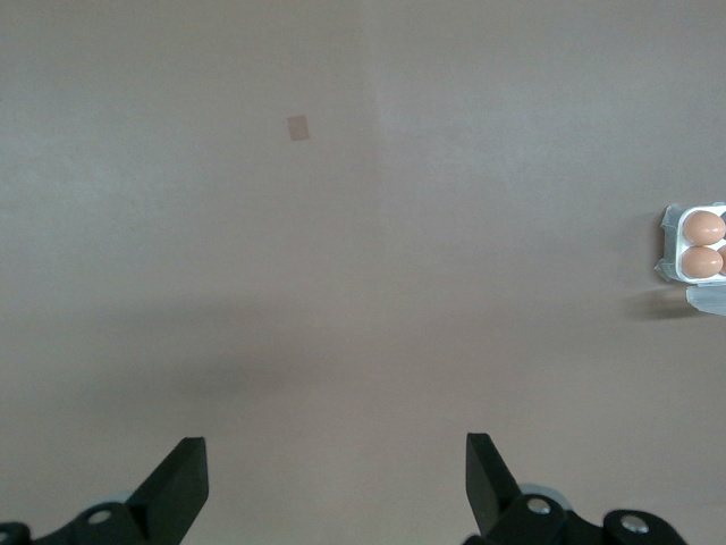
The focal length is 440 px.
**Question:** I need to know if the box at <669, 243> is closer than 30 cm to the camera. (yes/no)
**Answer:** No.

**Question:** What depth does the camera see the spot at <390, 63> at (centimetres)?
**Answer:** 54.6 cm or so.

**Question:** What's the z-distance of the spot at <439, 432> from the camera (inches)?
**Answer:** The spot at <439, 432> sits about 24.4 in away.

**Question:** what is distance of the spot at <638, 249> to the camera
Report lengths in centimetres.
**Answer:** 58.9 cm from the camera.

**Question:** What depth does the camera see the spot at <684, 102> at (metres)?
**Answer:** 0.562 m from the camera.

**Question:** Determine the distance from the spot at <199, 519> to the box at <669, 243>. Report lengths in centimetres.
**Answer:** About 75.6 cm.

